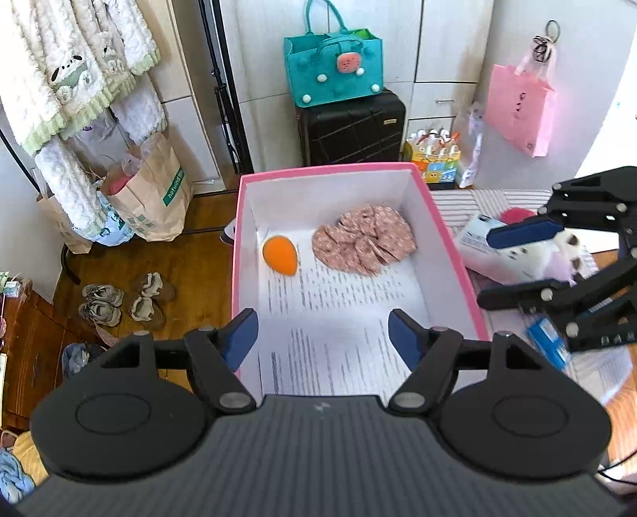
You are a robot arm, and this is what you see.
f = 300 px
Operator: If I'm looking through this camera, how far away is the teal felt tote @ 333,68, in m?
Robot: The depth is 0.75 m.
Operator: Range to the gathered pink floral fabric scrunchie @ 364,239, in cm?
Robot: Depth: 36 cm.
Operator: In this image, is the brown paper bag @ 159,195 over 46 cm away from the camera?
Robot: Yes.
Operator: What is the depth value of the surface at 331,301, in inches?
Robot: Roughly 14 in from the viewpoint.
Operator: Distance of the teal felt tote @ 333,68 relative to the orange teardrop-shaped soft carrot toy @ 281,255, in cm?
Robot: Estimated: 67 cm.
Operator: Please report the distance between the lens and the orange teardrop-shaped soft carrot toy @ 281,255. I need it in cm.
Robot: Around 35 cm.
